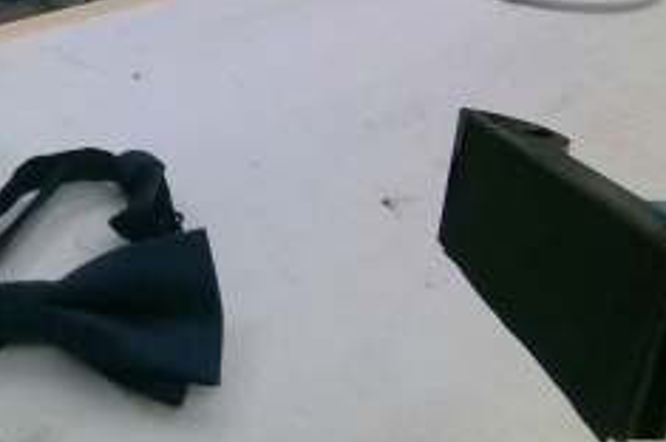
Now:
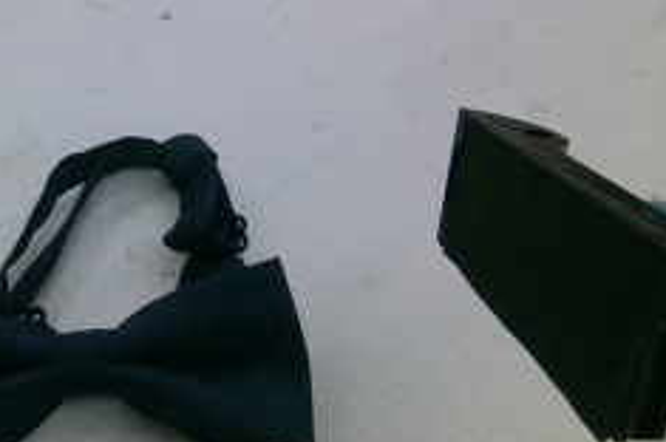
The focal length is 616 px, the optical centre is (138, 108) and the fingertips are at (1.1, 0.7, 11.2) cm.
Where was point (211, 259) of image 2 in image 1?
[148, 236]
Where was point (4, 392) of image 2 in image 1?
out of view
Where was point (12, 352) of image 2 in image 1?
out of view
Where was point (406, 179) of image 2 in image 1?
[328, 206]
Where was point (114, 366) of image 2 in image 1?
[52, 308]
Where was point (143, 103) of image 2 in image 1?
[107, 136]
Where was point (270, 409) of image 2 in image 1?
[185, 350]
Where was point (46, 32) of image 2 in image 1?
[30, 78]
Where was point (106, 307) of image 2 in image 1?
[51, 279]
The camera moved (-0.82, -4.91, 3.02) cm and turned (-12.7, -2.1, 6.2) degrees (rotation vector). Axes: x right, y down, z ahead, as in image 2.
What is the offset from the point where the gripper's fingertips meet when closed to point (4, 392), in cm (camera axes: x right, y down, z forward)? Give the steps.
In image 1: out of view, so can't triangulate
Estimated depth ≈ 16.9 cm
Right of the camera = (x − centre x) × depth / focal length = (4 − 138) × 16.9 / 616 = -3.7 cm
Down from the camera = (y − centre y) × depth / focal length = (392 − 108) × 16.9 / 616 = 7.8 cm
Offset = (right, down, depth) − fingertips = (-3.7, 7.8, 16.9) − (1.1, 0.7, 11.2) = (-4.8, 7.1, 5.7) cm
Between the fingers? no
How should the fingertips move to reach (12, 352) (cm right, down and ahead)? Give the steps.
In image 1: out of view, so can't triangulate
Estimated depth ≈ 17.2 cm
Right of the camera = (x − centre x) × depth / focal length = (12 − 138) × 17.2 / 616 = -3.5 cm
Down from the camera = (y − centre y) × depth / focal length = (352 − 108) × 17.2 / 616 = 6.8 cm
Offset = (right, down, depth) − fingertips = (-3.5, 6.8, 17.2) − (1.1, 0.7, 11.2) = (-4.6, 6.1, 6.0) cm
Between the fingers? no
